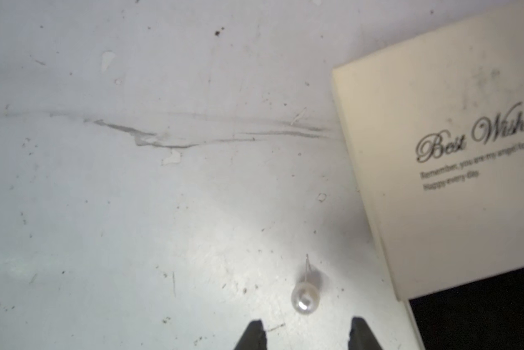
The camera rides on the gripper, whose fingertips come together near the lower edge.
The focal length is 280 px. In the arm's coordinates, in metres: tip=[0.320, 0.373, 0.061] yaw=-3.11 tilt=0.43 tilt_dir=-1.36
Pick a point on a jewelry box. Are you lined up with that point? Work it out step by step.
Jewelry box: pixel (472, 146)
Where the gripper would land: (312, 288)
Gap right in the image: about 0.054 m
Gap up in the image: about 0.060 m
Image right, in the arm's axes = (cos(yaw), sin(yaw)) = (cos(-3.11), sin(-3.11)) = (-1.000, -0.032)
Image up, in the arm's axes = (-sin(yaw), cos(yaw)) = (0.032, -1.000)
Move = gap right * image right + gap up * image up = 0.054 * (-1.000, -0.032) + 0.060 * (0.032, -1.000) = (-0.052, -0.062) m
Target = tip + move = (0.320, 0.373) + (-0.052, -0.062) = (0.268, 0.311) m
Distance to move = sqrt((-0.052)^2 + (-0.062)^2) = 0.081 m
Lined up (within 0.02 m)? 0.081 >= 0.02, so no
